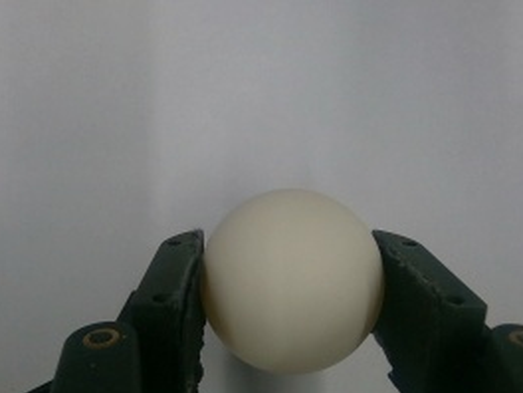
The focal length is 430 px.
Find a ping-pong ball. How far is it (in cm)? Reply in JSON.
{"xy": [292, 296], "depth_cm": 7.2}
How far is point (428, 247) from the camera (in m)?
0.140
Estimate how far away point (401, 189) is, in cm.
14.1
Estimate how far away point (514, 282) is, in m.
0.139
